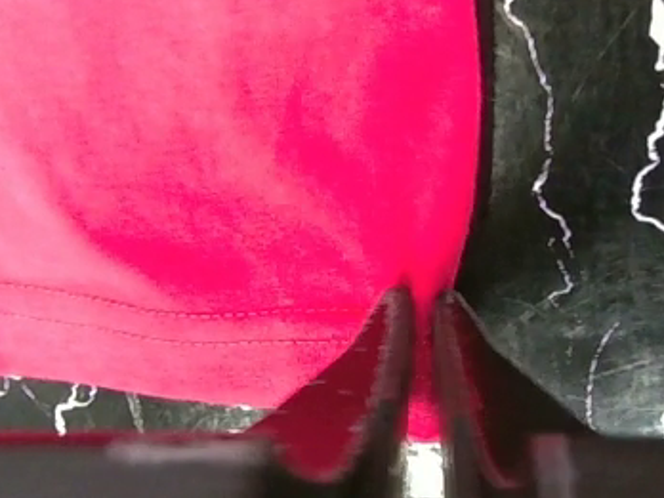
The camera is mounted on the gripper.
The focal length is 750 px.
> Measure the straight-line distance from the spot at column 275, row 35 to the spot at column 117, row 250. Report lengths in m. Number only.
0.058
> What's the camera's distance to the spot at column 336, row 132? Report lengths in m. Number only.
0.138
> Say how far the spot at column 336, row 132 is from the spot at column 554, row 369. Report lengths in m. Number only.
0.065
> Quick one: the spot at column 35, row 394 or the spot at column 554, row 369, which is farther out from the camera?
spot at column 35, row 394
> how much farther is the spot at column 117, row 250 compared to the spot at column 523, row 237
Report lengths in m. Number only.
0.021
> Between the spot at column 523, row 237 and the spot at column 237, row 67, how far is it? Report lengths in m. Number only.
0.062
> What's the depth of the spot at column 275, row 35 in this frame? Report lengths in m. Number only.
0.132
